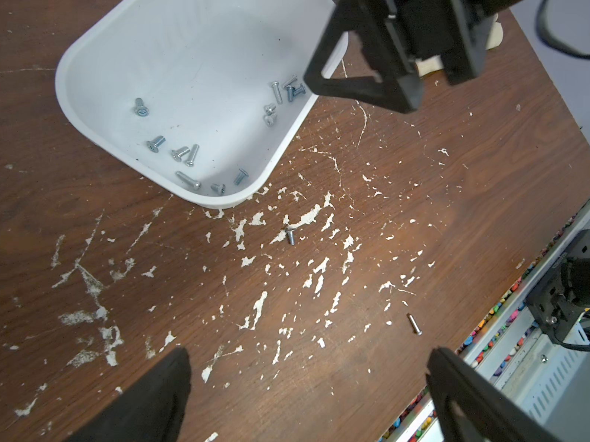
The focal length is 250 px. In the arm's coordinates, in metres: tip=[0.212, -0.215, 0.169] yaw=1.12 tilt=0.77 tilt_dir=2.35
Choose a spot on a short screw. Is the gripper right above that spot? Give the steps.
Short screw: pixel (141, 110)
Spot straight below the gripper: (257, 317)
Offset right in the image: about -0.118 m
Offset up in the image: about 0.180 m
Image right, in the arm's axes = (cos(yaw), sin(yaw)) = (cos(1.12), sin(1.12)) = (0.436, 0.900)
Image up, in the arm's axes = (-sin(yaw), cos(yaw)) = (-0.900, 0.436)
Move = offset right * image right + offset up * image up = -0.118 * (0.436, 0.900) + 0.180 * (-0.900, 0.436) = (-0.213, -0.028) m
Target = tip + move = (0.212, -0.215) + (-0.213, -0.028) = (-0.001, -0.243) m
Distance to move = sqrt((-0.213)^2 + (-0.028)^2) = 0.215 m
Lined up (within 0.02 m)? 0.215 >= 0.02, so no
